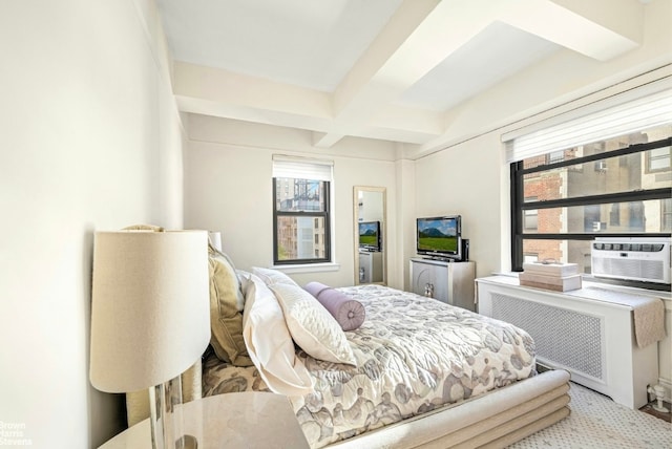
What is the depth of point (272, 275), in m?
2.025
